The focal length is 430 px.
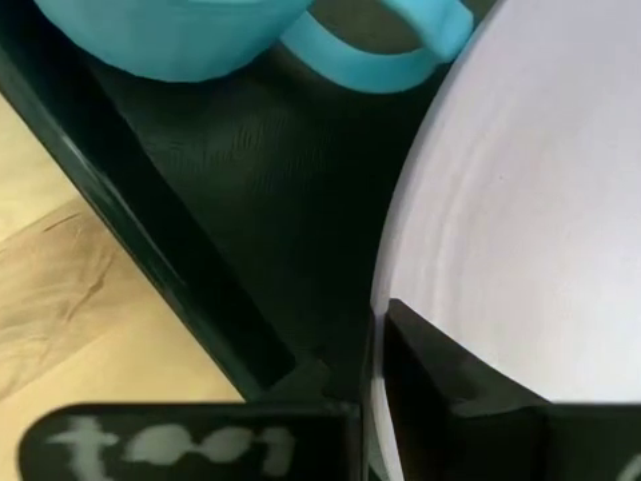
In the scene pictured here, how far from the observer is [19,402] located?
6.00 inches

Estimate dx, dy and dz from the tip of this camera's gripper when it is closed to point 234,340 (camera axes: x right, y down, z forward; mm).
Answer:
(-46, 15, 47)

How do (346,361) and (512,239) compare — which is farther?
(512,239)

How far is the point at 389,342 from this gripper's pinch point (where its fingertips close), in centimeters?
2.1

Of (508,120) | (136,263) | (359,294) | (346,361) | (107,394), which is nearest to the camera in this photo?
(346,361)

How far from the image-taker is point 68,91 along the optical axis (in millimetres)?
135

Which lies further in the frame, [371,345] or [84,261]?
[84,261]

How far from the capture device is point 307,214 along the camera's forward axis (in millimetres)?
174

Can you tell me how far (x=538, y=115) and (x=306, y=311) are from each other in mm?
112

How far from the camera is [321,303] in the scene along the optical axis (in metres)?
0.182

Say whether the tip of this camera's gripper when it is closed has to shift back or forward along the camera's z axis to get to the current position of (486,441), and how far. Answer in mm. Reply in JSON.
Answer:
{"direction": "back", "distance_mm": 61}

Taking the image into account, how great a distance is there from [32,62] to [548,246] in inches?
6.52

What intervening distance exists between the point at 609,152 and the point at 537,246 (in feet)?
0.123

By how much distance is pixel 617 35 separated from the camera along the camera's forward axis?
0.118m

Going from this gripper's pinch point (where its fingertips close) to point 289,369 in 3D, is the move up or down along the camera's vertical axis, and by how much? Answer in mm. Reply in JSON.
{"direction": "down", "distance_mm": 32}

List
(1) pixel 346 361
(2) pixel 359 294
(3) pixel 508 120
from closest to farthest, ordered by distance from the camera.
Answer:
(1) pixel 346 361, (3) pixel 508 120, (2) pixel 359 294

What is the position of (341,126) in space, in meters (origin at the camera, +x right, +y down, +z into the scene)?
(0.009, -0.046, 0.174)

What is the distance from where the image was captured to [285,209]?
0.562 ft

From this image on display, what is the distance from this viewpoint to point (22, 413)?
153 mm

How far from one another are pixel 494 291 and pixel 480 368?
0.070 metres

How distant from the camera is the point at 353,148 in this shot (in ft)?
0.582

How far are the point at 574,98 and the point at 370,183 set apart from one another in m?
0.082

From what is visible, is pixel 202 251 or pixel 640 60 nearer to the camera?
pixel 640 60

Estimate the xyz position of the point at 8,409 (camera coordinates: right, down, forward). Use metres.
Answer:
(-0.107, 0.058, 0.152)

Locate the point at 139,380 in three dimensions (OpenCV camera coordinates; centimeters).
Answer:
(-6.8, 5.3, 16.4)

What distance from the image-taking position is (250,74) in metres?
0.160

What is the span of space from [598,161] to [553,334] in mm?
59
